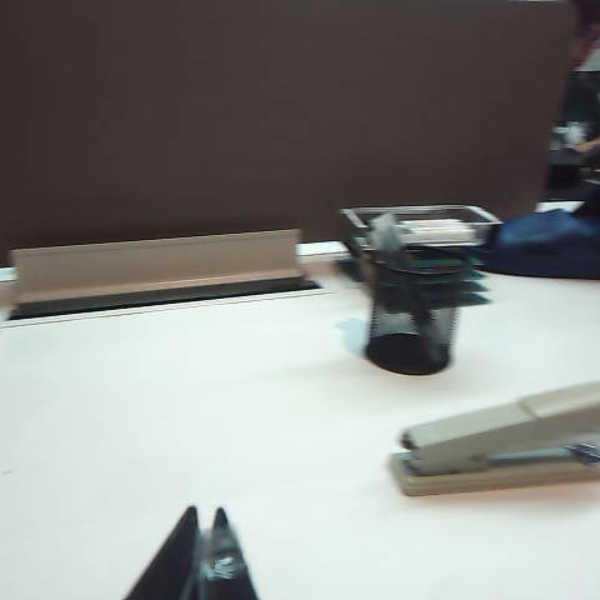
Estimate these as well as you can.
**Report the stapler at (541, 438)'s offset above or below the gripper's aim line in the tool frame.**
down 17 cm

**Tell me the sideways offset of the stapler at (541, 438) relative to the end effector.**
right 19 cm

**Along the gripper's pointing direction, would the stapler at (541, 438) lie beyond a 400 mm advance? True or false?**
false

